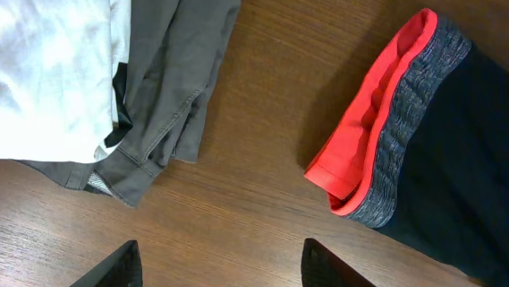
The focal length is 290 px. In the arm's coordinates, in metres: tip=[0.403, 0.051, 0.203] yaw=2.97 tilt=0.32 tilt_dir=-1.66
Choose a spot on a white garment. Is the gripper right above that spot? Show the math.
White garment: pixel (32, 45)
Spot straight below the gripper: (228, 157)
Offset right in the image ≈ -0.138 m
Offset up in the image ≈ 0.092 m
Image right, in the arm's axes = (cos(yaw), sin(yaw)) = (cos(2.97), sin(2.97)) = (-0.985, 0.171)
Image up, in the arm's axes = (-sin(yaw), cos(yaw)) = (-0.171, -0.985)
Move = offset right * image right + offset up * image up = -0.138 * (-0.985, 0.171) + 0.092 * (-0.171, -0.985) = (0.120, -0.114) m
New position = tip + move = (0.403, 0.051) + (0.120, -0.114) = (0.523, -0.063) m
Distance to move = sqrt(0.120^2 + (-0.114)^2) = 0.166 m
Lined up (within 0.02 m)? 0.166 >= 0.02, so no
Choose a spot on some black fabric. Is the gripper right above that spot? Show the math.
Black fabric: pixel (448, 221)
Spot straight below the gripper: (228, 157)
Offset right in the image ≈ 0.216 m
Offset up in the image ≈ -0.056 m
Image right, in the arm's axes = (cos(yaw), sin(yaw)) = (cos(2.97), sin(2.97)) = (-0.985, 0.171)
Image up, in the arm's axes = (-sin(yaw), cos(yaw)) = (-0.171, -0.985)
Move = offset right * image right + offset up * image up = 0.216 * (-0.985, 0.171) + (-0.056) * (-0.171, -0.985) = (-0.203, 0.092) m
New position = tip + move = (0.403, 0.051) + (-0.203, 0.092) = (0.200, 0.143) m
Distance to move = sqrt((-0.203)^2 + 0.092^2) = 0.223 m
Lined up (within 0.02 m)? 0.223 >= 0.02, so no
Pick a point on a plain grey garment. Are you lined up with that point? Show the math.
Plain grey garment: pixel (182, 18)
Spot straight below the gripper: (228, 157)
Offset right in the image ≈ -0.040 m
Offset up in the image ≈ 0.124 m
Image right, in the arm's axes = (cos(yaw), sin(yaw)) = (cos(2.97), sin(2.97)) = (-0.985, 0.171)
Image up, in the arm's axes = (-sin(yaw), cos(yaw)) = (-0.171, -0.985)
Move = offset right * image right + offset up * image up = -0.040 * (-0.985, 0.171) + 0.124 * (-0.171, -0.985) = (0.018, -0.129) m
New position = tip + move = (0.403, 0.051) + (0.018, -0.129) = (0.421, -0.078) m
Distance to move = sqrt(0.018^2 + (-0.129)^2) = 0.130 m
Lined up (within 0.02 m)? 0.130 >= 0.02, so no
